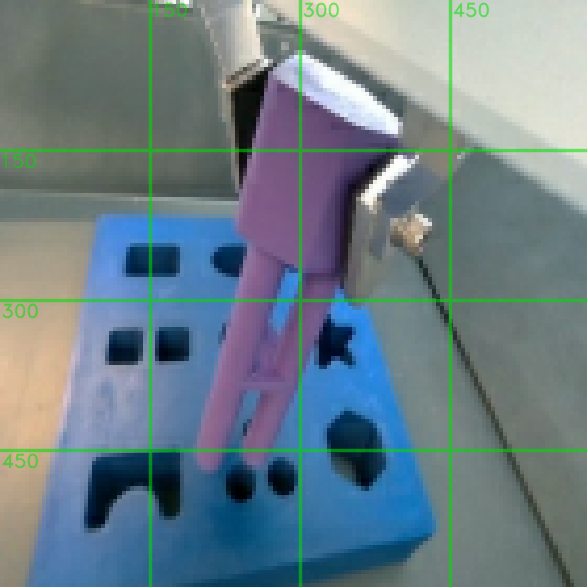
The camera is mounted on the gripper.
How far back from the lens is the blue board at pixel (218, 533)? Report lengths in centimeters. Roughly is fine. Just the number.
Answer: 20
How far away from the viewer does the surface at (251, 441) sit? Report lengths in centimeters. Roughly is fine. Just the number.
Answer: 19
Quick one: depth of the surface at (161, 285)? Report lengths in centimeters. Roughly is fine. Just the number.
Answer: 29
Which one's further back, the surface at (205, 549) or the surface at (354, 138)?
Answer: surface at (205, 549)
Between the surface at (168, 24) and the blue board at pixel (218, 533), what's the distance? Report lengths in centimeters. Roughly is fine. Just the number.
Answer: 35
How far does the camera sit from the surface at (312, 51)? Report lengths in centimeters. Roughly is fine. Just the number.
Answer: 39
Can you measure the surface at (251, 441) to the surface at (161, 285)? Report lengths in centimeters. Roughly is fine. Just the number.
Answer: 14
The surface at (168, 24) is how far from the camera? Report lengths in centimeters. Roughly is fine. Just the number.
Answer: 35
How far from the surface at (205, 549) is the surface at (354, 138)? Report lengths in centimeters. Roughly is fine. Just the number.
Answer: 18
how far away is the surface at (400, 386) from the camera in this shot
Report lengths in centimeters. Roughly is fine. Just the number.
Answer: 34
